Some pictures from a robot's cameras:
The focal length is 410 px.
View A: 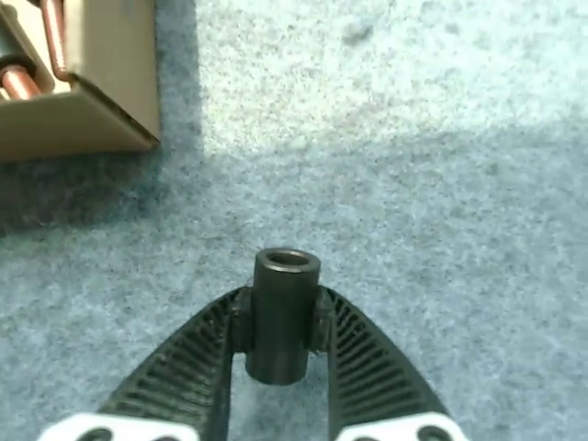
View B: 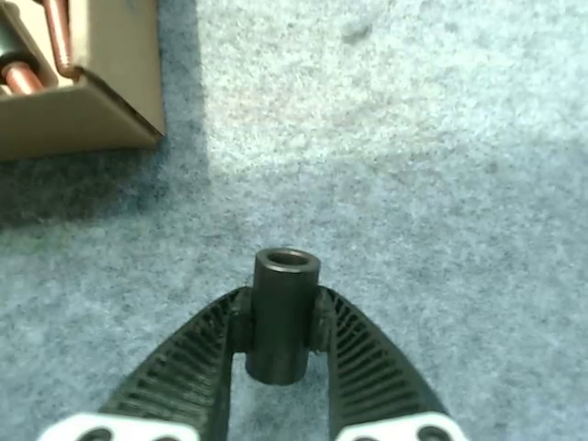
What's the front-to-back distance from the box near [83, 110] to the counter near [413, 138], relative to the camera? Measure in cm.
3.4
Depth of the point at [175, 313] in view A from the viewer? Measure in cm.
14.6
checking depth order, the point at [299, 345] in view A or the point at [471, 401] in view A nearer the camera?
point at [299, 345] in view A
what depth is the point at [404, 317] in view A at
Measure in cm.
14.3
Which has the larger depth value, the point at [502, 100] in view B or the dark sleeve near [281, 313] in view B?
point at [502, 100] in view B
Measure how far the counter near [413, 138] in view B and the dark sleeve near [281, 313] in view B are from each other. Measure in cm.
8.2
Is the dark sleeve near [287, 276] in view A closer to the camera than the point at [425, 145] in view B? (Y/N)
Y
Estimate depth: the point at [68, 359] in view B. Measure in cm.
14.5
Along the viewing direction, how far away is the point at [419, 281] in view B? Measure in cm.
14.5
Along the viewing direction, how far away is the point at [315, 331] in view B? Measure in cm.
11.4
